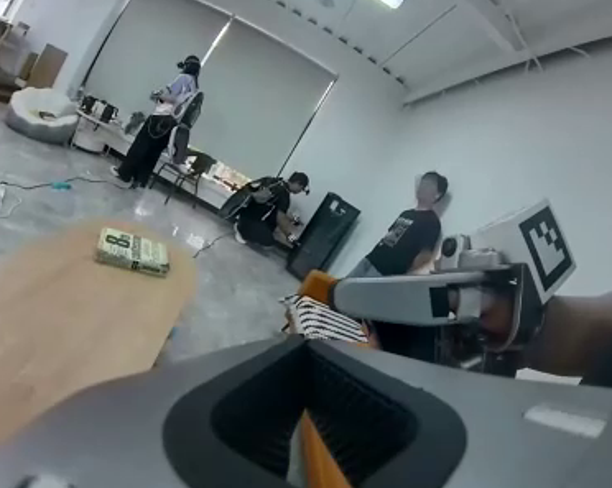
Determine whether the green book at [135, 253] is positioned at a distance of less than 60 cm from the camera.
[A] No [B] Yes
[A] No

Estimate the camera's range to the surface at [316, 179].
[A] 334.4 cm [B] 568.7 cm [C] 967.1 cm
[A] 334.4 cm

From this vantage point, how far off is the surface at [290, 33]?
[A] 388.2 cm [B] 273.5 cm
[B] 273.5 cm

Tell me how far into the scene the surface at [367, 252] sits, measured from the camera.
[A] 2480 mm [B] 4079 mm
[A] 2480 mm

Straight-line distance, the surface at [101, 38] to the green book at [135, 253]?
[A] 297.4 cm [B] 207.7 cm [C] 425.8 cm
[C] 425.8 cm

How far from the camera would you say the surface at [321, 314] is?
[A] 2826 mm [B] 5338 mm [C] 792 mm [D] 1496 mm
[D] 1496 mm

